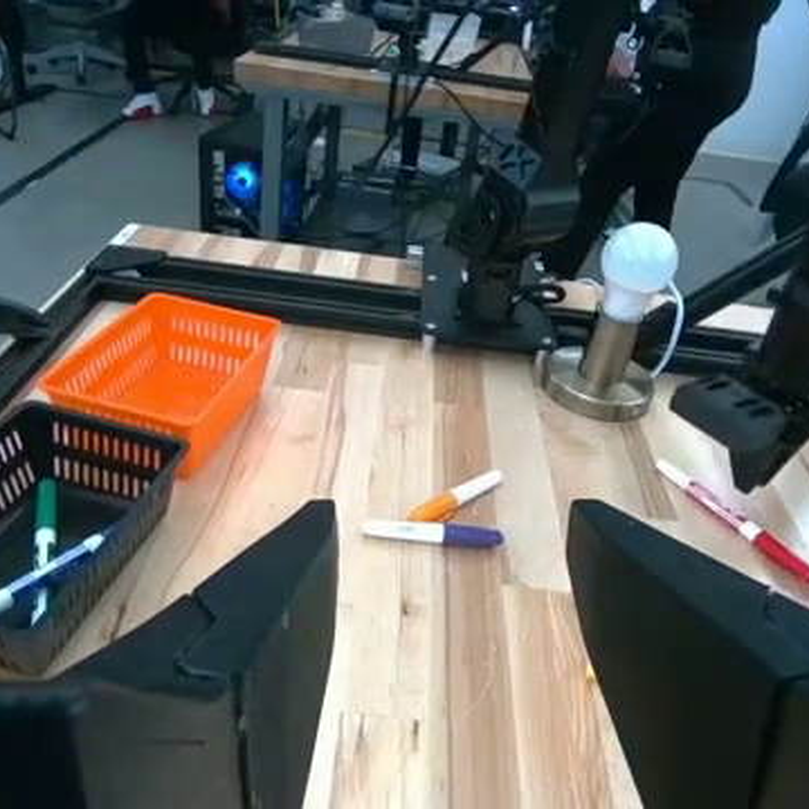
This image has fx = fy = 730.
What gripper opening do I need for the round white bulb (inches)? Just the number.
2

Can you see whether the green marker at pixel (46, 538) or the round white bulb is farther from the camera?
round white bulb

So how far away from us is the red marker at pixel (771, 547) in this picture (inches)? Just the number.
19

